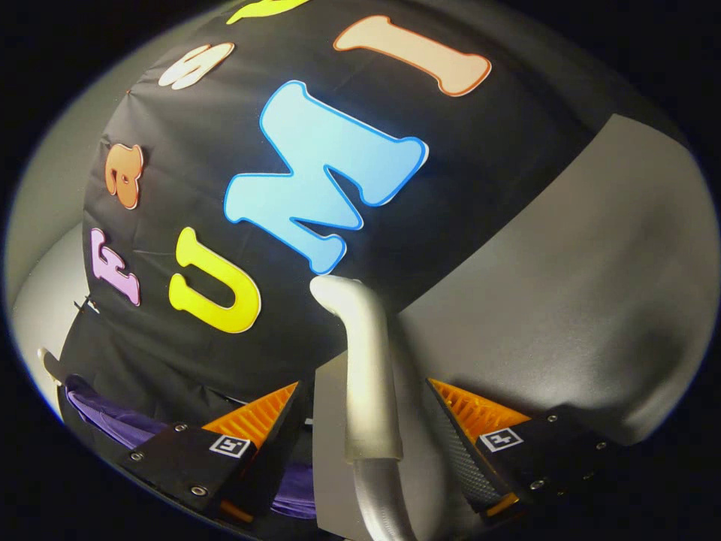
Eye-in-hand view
So how far is the surface at [330, 225] from the surface at [339, 365], in mm? Tell me briefly.
That's roughly 285 mm.
260 mm — is the surface at [456, 252] closer than that to the camera?
no
does the camera sit more than 200 mm from the surface at [418, 163]
yes
dist the surface at [523, 360] to the surface at [456, 252], in mm? Tell me briefly.
348 mm or so.
In this picture, how far from the camera is the surface at [513, 331], in mm? Tell me briefly.
The surface at [513, 331] sits about 138 mm away.
From where the camera is, is the surface at [339, 365] the more distant one compared to the surface at [523, 360]?
yes
Would you say the surface at [365, 130] or the surface at [330, 225] is farther from the camera? Tell me briefly.
The surface at [330, 225], I'd say.
What is the Euclidean distance between the surface at [513, 331] and the surface at [418, 163], in mm? Tell me briefly.
It's about 338 mm.
